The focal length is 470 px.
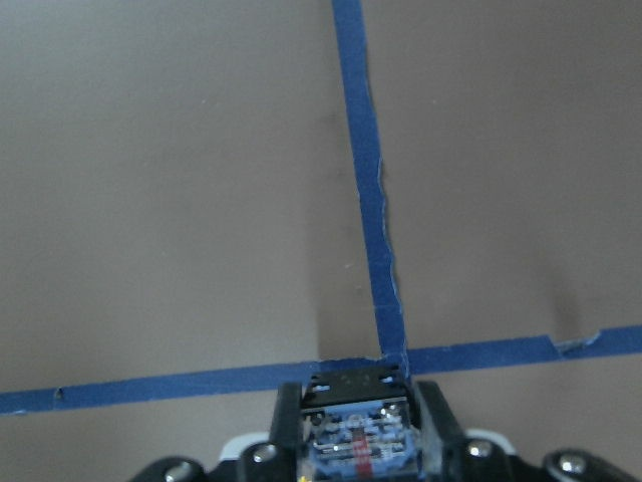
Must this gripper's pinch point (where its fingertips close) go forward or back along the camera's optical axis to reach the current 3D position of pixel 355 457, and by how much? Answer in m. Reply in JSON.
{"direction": "back", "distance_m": 0.018}

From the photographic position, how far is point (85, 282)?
0.608 ft

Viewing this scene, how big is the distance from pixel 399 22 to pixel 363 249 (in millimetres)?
79

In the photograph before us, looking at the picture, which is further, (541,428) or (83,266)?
(83,266)

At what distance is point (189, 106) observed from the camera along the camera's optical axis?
172 mm

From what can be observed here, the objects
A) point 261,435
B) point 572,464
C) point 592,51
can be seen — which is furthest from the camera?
point 261,435

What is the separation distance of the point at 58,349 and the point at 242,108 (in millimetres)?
123

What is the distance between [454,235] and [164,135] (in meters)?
0.113

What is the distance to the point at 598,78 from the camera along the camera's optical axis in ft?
0.494

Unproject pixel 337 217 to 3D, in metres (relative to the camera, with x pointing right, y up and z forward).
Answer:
(0.005, 0.009, 0.168)

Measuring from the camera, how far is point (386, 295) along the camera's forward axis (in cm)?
16.8

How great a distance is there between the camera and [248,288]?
175 mm

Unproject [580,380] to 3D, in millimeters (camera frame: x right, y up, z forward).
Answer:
(89, -48, 161)

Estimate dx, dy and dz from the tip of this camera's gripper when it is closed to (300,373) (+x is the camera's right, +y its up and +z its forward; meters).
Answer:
(-0.021, 0.009, 0.015)

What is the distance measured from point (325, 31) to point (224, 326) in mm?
114

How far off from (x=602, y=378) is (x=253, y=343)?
0.407 feet

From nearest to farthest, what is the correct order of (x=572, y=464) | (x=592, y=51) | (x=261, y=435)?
(x=572, y=464), (x=592, y=51), (x=261, y=435)

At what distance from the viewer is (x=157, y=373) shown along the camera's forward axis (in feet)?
0.605

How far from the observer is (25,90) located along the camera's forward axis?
0.181 meters

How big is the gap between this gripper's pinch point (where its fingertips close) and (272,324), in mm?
44

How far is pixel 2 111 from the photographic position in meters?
0.183

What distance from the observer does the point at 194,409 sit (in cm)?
18.4

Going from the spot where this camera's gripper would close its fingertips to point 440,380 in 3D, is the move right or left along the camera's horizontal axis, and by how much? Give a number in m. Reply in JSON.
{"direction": "right", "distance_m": 0.031}

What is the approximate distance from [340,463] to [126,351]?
0.097m

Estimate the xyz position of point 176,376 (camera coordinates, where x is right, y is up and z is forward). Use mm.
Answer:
(-58, -53, 183)

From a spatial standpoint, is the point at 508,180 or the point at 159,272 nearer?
the point at 508,180
